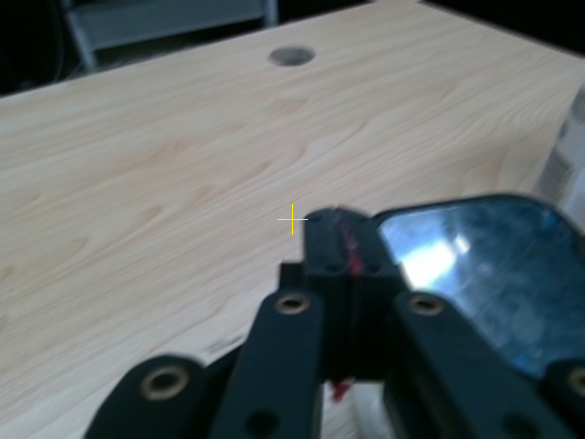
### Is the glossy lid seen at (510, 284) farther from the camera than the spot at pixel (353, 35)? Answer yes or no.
no

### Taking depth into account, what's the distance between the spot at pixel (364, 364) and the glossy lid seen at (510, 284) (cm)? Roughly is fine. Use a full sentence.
The distance from the spot at pixel (364, 364) to the glossy lid seen at (510, 284) is 5 cm.

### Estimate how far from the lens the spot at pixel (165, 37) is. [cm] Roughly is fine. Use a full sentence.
The depth of the spot at pixel (165, 37) is 156 cm.

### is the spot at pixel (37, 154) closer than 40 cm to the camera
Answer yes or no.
yes

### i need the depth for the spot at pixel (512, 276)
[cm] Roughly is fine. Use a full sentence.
The spot at pixel (512, 276) has a depth from the camera of 11 cm.

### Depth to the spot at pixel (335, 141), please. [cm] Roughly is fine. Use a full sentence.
The camera is separated from the spot at pixel (335, 141) by 32 cm.

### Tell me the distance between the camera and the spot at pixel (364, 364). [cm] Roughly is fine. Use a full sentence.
The z-distance from the camera to the spot at pixel (364, 364) is 8 cm.

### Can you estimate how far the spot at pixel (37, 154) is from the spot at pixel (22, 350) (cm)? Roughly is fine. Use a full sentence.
The segment joining the spot at pixel (22, 350) and the spot at pixel (37, 154) has a length of 18 cm.

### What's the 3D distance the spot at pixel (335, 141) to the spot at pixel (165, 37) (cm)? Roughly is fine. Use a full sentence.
Measured in 3D, the distance from the spot at pixel (335, 141) to the spot at pixel (165, 37) is 150 cm.

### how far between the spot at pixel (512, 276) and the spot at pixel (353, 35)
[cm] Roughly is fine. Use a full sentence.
The estimated distance from the spot at pixel (353, 35) to the spot at pixel (512, 276) is 43 cm.

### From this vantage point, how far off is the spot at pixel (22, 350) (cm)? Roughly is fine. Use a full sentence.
The distance between the camera and the spot at pixel (22, 350) comes out to 20 cm.

